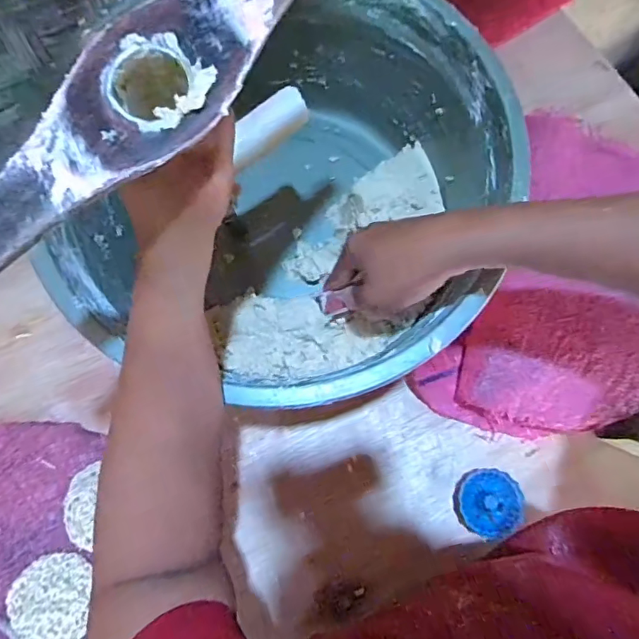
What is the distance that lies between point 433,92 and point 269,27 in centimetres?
31.2

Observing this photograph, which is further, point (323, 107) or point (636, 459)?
point (323, 107)

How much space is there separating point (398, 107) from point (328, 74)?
0.10 m

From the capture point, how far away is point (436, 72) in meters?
0.47

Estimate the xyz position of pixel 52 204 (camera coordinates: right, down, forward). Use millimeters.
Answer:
(-116, -50, 212)

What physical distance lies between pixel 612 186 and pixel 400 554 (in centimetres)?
45.2

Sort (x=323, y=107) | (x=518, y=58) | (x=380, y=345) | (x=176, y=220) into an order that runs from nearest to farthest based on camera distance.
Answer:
(x=176, y=220)
(x=380, y=345)
(x=323, y=107)
(x=518, y=58)

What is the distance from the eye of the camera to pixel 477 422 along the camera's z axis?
1.668 feet

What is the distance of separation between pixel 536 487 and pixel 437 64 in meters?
0.43

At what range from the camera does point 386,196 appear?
0.49 meters

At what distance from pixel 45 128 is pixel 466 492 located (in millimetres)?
454

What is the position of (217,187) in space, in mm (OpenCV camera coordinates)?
(-56, -72, 267)

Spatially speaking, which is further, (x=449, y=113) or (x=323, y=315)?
(x=449, y=113)

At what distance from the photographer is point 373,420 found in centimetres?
50.7

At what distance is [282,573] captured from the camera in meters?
0.47

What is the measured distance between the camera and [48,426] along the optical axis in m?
0.50

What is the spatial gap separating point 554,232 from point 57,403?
1.570ft

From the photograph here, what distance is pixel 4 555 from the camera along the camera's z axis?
0.47m

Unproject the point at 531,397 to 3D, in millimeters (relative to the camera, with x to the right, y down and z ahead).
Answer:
(208, 76, 478)

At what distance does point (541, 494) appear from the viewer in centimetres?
48.5

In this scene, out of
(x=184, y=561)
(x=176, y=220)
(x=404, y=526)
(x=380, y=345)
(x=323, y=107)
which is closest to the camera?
(x=176, y=220)

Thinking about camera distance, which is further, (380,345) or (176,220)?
(380,345)

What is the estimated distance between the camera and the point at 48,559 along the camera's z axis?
46.2 centimetres
